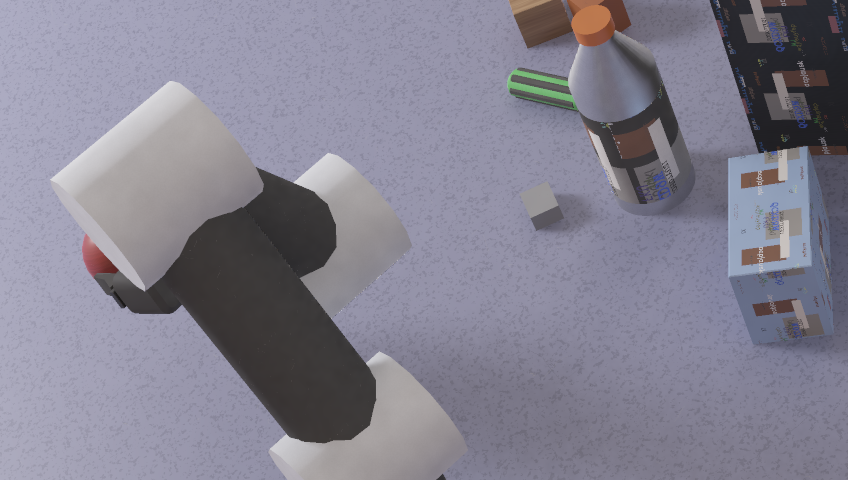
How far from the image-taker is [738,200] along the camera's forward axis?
4.811ft

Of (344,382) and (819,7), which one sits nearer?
(344,382)

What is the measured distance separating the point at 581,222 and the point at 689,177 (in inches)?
3.71

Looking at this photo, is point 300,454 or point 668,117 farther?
point 668,117

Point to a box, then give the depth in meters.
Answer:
(779, 246), 1.427 meters

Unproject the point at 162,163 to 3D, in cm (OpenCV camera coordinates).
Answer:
(-15.7, -4.6, 120.4)

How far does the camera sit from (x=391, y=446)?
1.284 meters

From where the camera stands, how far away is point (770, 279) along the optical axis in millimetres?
1423

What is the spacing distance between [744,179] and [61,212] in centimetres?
67.4

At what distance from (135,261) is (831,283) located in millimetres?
558

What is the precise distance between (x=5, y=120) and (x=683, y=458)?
83.0 centimetres

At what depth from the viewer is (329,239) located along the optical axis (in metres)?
1.352

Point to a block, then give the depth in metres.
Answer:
(541,206), 1.621 metres

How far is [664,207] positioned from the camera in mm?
1591

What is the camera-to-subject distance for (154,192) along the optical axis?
3.944ft

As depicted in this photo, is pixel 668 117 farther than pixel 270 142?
No

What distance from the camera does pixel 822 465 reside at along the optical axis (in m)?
1.399

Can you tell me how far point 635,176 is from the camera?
1563 millimetres

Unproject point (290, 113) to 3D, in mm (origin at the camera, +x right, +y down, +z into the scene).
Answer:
(-121, -115, 1820)
